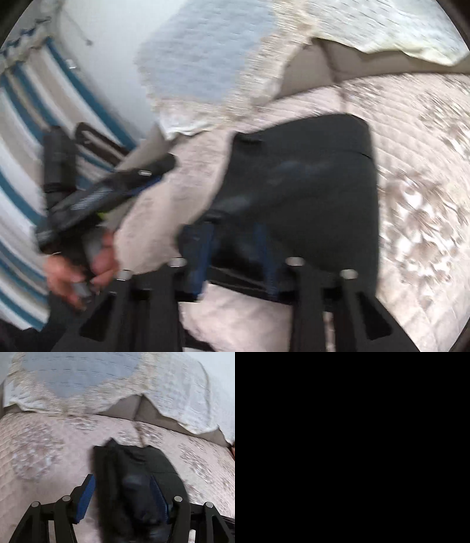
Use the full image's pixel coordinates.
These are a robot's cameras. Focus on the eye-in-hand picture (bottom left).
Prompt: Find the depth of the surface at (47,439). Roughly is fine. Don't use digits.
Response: two hundred ninety-seven millimetres

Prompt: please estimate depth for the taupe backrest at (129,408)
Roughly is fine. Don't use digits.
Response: five hundred five millimetres

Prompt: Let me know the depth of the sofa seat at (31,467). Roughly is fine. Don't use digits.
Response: two hundred seventeen millimetres

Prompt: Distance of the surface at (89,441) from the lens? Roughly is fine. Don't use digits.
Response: three hundred fifty millimetres

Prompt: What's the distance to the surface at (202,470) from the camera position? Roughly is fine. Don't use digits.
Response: four hundred eleven millimetres

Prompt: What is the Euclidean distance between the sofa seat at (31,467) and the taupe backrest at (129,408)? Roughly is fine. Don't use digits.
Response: four hundred fifty-eight millimetres

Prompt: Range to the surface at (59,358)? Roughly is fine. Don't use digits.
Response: three hundred three millimetres

